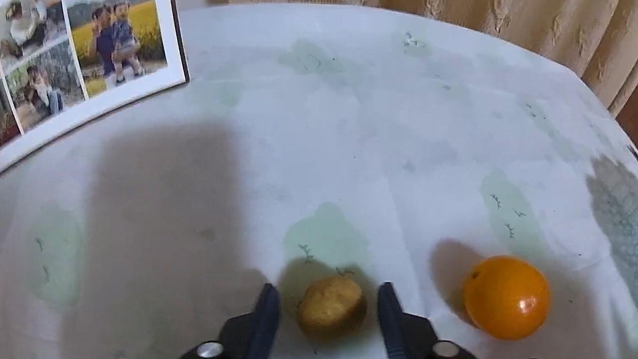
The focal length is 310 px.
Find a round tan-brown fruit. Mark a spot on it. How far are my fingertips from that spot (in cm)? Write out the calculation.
Where the fingertips would meet: pixel (327, 292), depth ≈ 13.1 cm
Round tan-brown fruit: pixel (332, 307), depth ≈ 10.6 cm
Forward = object depth - fingertip depth = 10.6 - 13.1 = -2.5 cm
Right of the fingertips ≈ 0.2 cm
Down from the fingertips ≈ 0.0 cm
Distance = √(forward² + right² + down²) = √((-2.5)² + 0.2² + 0.0²) = 2.5 cm
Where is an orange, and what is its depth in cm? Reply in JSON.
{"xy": [506, 294], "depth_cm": 10.7}
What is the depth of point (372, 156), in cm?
17.9
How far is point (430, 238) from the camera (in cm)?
15.2
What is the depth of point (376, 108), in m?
0.206
